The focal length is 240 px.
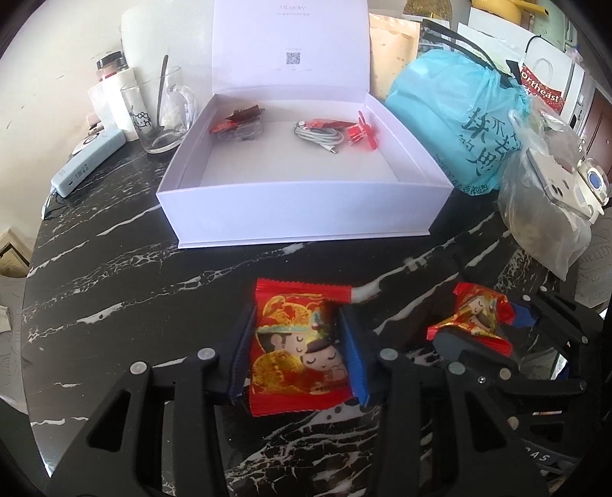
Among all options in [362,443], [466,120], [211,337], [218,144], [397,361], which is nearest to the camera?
[397,361]

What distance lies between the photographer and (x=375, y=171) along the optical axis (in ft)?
0.812

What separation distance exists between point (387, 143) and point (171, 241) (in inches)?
10.17

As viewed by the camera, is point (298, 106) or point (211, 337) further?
point (298, 106)

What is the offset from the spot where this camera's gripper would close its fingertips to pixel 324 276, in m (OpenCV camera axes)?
(0.019, -0.012, 0.041)

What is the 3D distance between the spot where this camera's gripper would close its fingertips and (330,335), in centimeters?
3.4

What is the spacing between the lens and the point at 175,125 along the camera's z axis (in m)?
0.252

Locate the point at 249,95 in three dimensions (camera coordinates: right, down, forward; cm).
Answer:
(-6.7, -20.9, 27.3)

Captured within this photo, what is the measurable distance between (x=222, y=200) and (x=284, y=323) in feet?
0.293

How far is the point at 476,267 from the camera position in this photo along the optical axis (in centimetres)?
17.9

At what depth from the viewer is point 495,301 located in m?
0.100

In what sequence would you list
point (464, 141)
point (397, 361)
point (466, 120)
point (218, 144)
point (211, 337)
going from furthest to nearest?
1. point (218, 144)
2. point (464, 141)
3. point (466, 120)
4. point (211, 337)
5. point (397, 361)

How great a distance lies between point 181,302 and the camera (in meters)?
0.153

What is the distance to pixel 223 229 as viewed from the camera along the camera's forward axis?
169 mm

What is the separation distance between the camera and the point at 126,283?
157 millimetres

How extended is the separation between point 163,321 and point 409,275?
0.191 metres

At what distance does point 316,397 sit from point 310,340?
0.089 feet

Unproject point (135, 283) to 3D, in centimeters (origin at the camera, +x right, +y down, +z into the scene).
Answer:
(-13.3, 3.1, 15.7)

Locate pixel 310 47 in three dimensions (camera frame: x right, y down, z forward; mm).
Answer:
(16, -273, 238)

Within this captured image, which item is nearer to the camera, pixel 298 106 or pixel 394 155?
pixel 394 155

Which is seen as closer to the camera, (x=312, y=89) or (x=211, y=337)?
(x=211, y=337)

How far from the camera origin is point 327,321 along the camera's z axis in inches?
4.06

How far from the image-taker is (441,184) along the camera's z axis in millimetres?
166

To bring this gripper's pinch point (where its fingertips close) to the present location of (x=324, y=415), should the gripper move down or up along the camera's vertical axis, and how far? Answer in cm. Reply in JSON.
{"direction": "down", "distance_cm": 6.7}

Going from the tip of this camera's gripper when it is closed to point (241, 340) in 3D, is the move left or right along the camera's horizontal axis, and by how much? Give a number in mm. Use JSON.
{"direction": "left", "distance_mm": 22}

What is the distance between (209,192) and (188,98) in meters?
0.172

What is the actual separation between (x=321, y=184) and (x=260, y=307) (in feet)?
0.272
